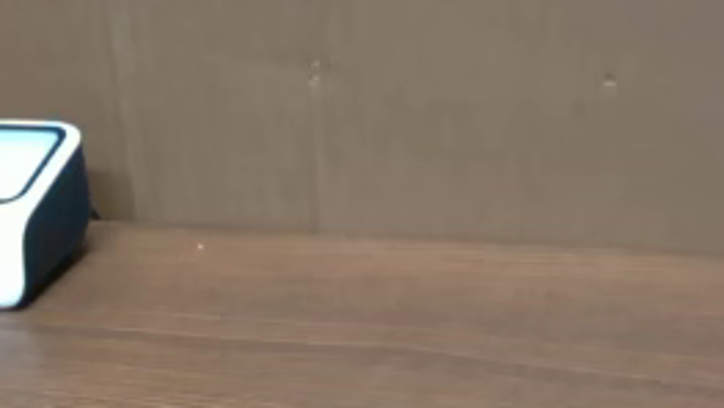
Distance from the spot at pixel (306, 365) to the spot at pixel (133, 186)? [centimeters] Answer in JSON. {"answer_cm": 26.7}
What depth does the camera see the spot at pixel (70, 56) at? [centimeters] Answer in JSON. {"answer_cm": 65.8}
distance the spot at pixel (662, 31) and the spot at pixel (70, 56)
[centimeters] Answer in JSON. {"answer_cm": 40.9}
What distance is the spot at pixel (306, 365) from the camera at? [centimeters] Answer in JSON. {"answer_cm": 48.8}
dist the spot at pixel (392, 304) to the spot at pixel (4, 268)? [centimeters] Answer in JSON. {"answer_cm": 24.3}
What's the range from the camera to the spot at pixel (662, 31)? [centimeters] Answer in JSON. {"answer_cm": 56.8}
What's the camera depth reading for the spot at pixel (94, 241)? [centimeters] Answer in JSON. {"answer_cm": 65.3}
